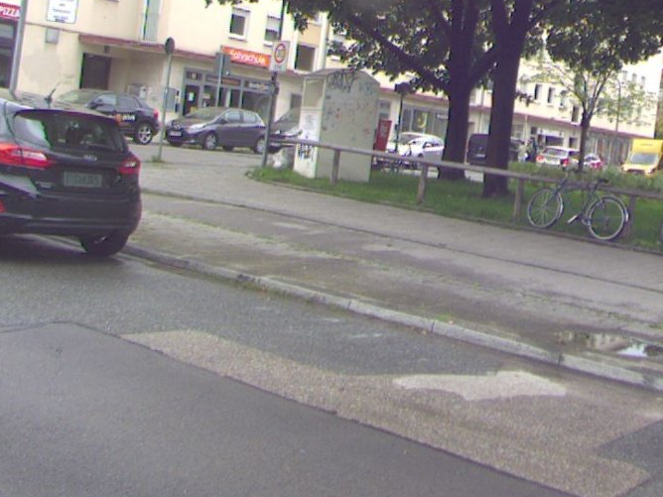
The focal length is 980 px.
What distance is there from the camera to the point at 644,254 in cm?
1323

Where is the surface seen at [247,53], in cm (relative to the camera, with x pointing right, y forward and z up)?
(-344, 4248, 799)

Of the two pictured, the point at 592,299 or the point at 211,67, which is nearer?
the point at 592,299

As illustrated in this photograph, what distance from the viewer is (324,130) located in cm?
1896

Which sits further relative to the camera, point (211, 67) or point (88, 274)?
point (211, 67)

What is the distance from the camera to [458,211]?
15891mm

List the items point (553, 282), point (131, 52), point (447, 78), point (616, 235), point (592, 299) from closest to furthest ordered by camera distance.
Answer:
point (592, 299), point (553, 282), point (616, 235), point (447, 78), point (131, 52)

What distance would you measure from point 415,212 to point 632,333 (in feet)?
25.0

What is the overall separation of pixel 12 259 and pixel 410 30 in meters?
20.3

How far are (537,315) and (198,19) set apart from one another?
33866 mm

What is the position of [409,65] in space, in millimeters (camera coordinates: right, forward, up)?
(1885, 23425, 4223)

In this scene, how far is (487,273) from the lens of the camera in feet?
35.5

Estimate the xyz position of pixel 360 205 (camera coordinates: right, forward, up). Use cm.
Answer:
(51, 1615, 67)

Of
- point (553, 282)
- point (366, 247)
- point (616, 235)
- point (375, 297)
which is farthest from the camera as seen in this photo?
point (616, 235)

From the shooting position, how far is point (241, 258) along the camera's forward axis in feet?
34.3

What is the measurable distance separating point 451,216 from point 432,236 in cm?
243

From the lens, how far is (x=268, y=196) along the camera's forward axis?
16.1 meters

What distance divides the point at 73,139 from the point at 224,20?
32.8 m

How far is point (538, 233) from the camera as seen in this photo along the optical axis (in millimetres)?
14466

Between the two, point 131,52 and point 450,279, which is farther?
point 131,52

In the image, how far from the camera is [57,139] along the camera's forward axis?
375 inches

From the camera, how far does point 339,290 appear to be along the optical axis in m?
9.25

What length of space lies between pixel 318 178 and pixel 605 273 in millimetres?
8633
